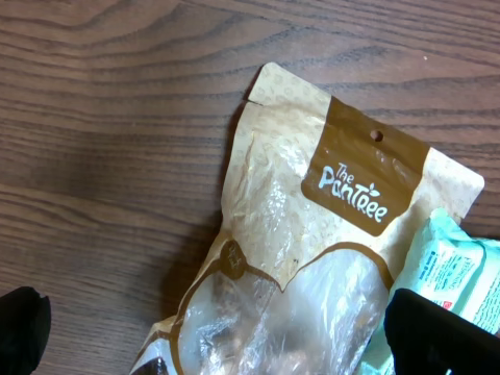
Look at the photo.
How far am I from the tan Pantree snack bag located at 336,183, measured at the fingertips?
About 11.8 centimetres straight-line.

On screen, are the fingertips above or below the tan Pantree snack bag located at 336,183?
The fingertips appear below the tan Pantree snack bag located at 336,183 in the picture.

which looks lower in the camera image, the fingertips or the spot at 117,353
The spot at 117,353 is lower in the camera image.

